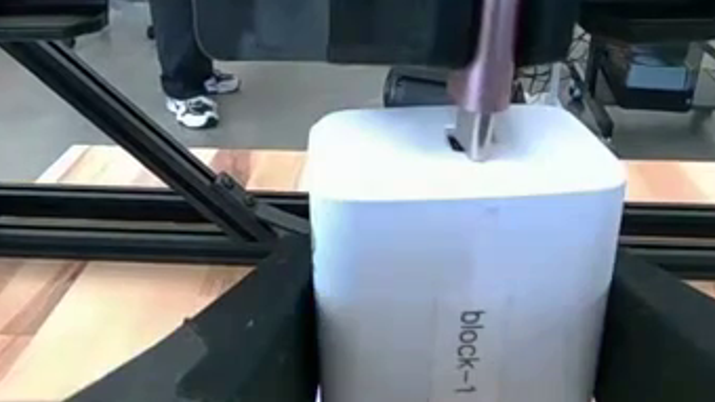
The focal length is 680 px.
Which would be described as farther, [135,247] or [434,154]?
[135,247]

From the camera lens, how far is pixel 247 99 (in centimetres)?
259.4

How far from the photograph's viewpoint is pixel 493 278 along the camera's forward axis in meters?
0.085

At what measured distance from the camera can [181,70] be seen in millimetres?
2331

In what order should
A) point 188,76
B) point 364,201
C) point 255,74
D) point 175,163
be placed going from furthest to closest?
point 255,74 > point 188,76 > point 175,163 > point 364,201

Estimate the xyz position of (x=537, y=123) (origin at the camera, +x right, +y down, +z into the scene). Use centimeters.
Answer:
(2.5, -1.1, 9.3)

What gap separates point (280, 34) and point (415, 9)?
53 millimetres

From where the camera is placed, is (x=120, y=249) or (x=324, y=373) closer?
(x=324, y=373)

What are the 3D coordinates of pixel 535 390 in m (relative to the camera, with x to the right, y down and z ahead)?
(0.024, 0.025, 0.092)

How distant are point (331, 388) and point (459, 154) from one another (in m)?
0.035

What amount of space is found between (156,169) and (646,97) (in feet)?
6.772

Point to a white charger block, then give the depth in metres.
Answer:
(461, 291), 0.086 metres

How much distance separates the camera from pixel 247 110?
2.515 meters

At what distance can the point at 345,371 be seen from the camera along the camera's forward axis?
9.1 cm

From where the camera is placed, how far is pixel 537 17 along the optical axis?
80mm

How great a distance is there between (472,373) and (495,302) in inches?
0.44

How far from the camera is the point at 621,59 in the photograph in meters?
2.214

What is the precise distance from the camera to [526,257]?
0.084m
